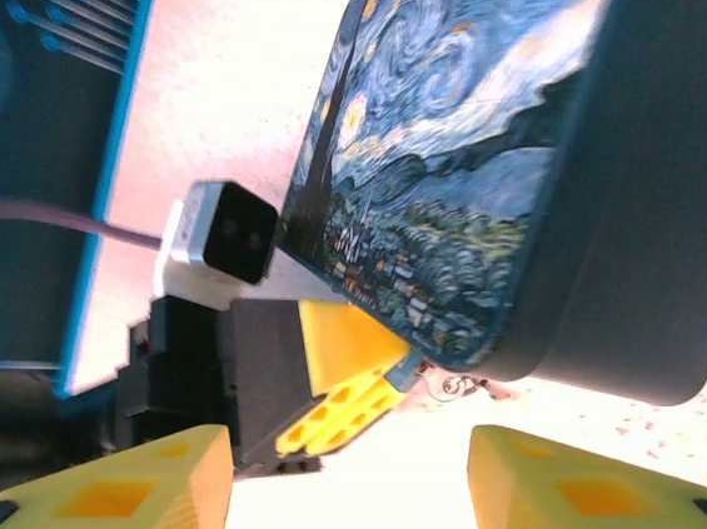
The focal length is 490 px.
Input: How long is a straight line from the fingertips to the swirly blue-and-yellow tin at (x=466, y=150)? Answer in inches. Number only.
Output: 2.8
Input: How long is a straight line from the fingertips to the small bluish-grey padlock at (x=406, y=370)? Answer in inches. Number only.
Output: 3.2
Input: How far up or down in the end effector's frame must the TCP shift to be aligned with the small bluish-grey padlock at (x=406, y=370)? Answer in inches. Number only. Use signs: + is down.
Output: 1.4
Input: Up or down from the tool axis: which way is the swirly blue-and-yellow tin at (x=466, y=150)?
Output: up
